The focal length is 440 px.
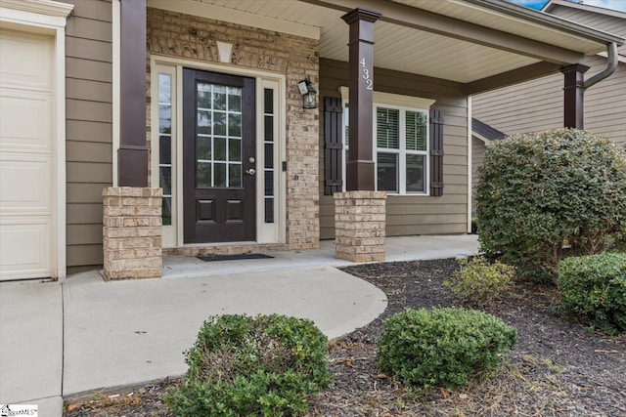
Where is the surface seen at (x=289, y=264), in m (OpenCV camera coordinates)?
(-0.22, 0.52, 4.10)

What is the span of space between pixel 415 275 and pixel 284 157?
7.31 feet

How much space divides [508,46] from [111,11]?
4336 millimetres

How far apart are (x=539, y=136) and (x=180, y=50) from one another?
3597 mm

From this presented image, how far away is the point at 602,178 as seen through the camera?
10.8ft

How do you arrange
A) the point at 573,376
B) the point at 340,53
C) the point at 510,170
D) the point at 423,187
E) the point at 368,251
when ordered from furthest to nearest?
the point at 423,187 → the point at 340,53 → the point at 368,251 → the point at 510,170 → the point at 573,376

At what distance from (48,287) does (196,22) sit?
309 centimetres

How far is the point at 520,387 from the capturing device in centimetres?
177

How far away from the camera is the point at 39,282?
3.39m

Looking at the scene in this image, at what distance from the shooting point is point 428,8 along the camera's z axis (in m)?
4.57

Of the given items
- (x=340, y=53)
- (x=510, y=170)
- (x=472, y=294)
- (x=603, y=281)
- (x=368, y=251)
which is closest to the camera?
(x=603, y=281)

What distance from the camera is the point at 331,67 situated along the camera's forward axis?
20.3ft

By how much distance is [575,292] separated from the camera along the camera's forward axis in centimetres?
257

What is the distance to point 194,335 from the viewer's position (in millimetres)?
2289

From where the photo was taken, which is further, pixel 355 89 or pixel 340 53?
pixel 340 53

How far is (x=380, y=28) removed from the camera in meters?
5.20

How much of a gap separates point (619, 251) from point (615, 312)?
1.35 metres

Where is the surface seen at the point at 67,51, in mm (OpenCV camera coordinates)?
(-1992, -1280, 3549)

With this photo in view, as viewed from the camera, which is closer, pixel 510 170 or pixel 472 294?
pixel 472 294

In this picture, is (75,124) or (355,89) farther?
(355,89)

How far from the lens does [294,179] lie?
5.27m

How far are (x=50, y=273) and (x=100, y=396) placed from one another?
7.57 feet

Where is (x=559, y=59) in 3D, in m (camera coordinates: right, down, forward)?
(3.23, -1.96, 5.71)
